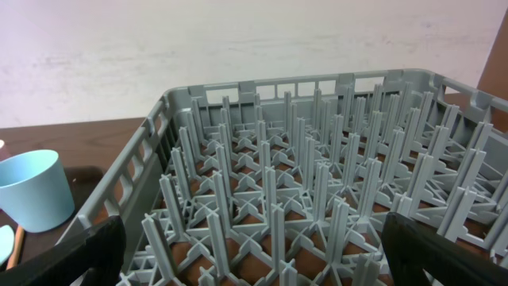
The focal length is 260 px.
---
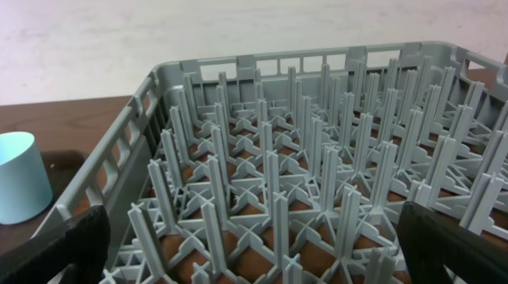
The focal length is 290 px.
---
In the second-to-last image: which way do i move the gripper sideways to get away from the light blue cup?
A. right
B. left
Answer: A. right
